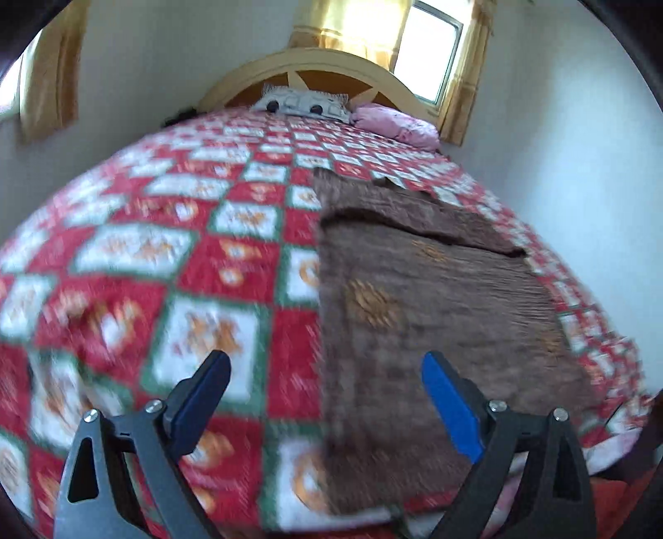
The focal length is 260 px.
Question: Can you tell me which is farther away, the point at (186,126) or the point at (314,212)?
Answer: In this photo, of the point at (186,126) and the point at (314,212), the more distant one is the point at (186,126).

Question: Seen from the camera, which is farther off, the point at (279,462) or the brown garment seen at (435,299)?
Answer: Comparing the point at (279,462) with the brown garment seen at (435,299), the object at greater depth is the brown garment seen at (435,299).

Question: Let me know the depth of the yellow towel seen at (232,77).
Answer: This photo doesn't show any yellow towel.

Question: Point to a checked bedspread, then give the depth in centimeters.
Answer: (174,232), 24.9 centimetres

